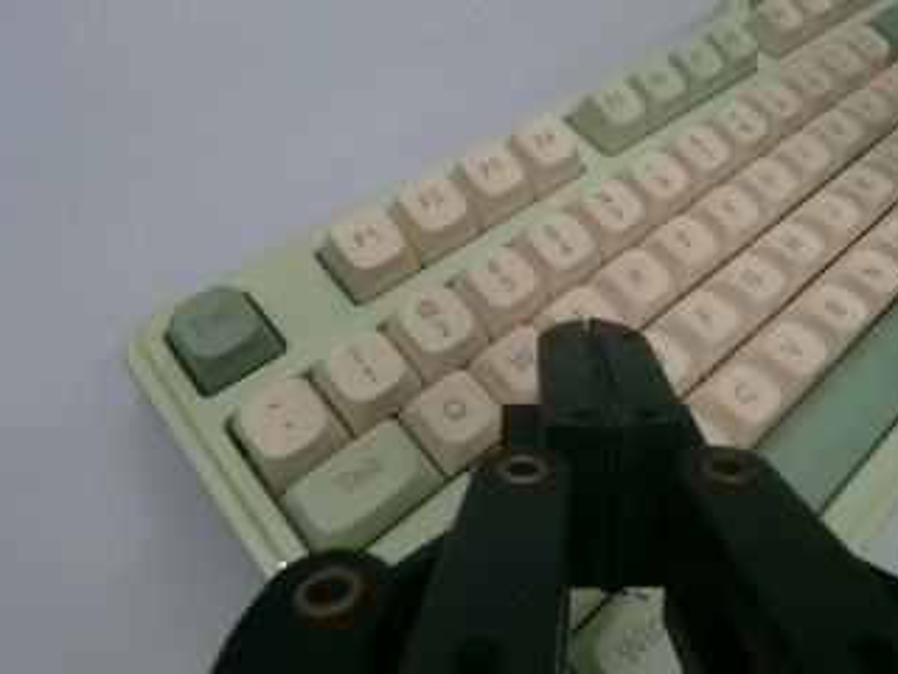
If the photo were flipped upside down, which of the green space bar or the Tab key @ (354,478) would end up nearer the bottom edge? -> The green space bar
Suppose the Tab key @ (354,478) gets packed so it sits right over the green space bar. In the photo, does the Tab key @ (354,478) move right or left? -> Right
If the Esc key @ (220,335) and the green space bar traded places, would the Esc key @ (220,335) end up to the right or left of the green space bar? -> Right
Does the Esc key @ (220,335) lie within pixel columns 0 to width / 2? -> Yes
